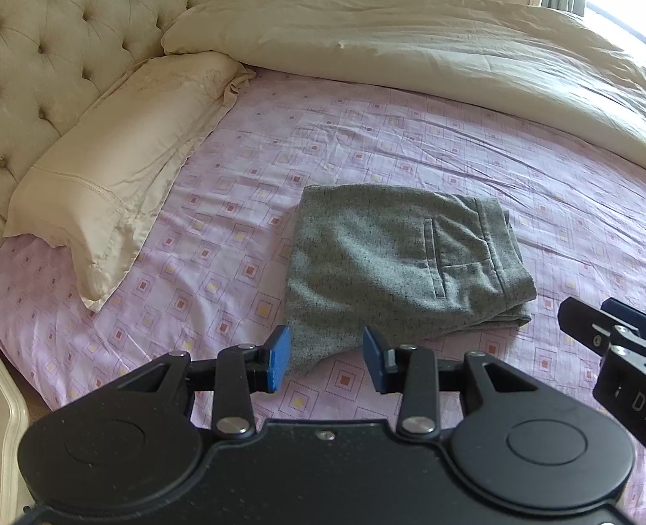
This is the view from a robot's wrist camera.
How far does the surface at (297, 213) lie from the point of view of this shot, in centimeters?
approximately 42.8cm
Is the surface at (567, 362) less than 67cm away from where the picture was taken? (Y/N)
Y
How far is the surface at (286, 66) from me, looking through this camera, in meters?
approximately 0.662m
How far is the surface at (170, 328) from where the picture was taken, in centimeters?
approximately 38.9cm
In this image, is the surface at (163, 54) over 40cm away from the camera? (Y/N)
Y
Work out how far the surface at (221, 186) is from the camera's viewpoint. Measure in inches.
approximately 20.1in
